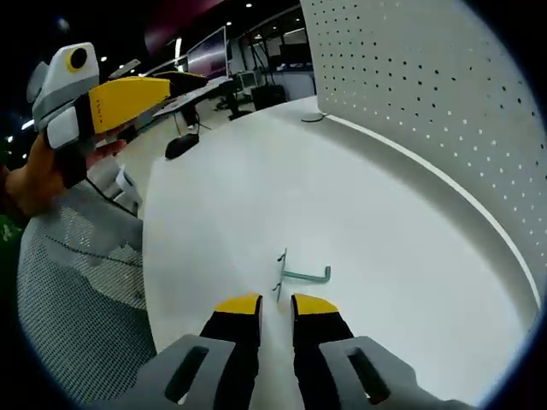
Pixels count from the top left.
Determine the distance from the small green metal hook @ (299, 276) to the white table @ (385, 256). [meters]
about 0.080 metres
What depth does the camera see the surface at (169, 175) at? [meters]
about 0.322 metres
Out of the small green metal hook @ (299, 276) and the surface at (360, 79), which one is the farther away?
the surface at (360, 79)
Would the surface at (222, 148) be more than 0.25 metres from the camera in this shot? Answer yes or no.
yes
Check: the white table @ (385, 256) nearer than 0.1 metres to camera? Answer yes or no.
no
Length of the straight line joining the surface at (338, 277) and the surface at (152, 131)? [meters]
about 5.933 metres
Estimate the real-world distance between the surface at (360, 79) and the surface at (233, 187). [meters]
about 0.285 metres
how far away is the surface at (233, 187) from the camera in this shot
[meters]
about 0.245 metres
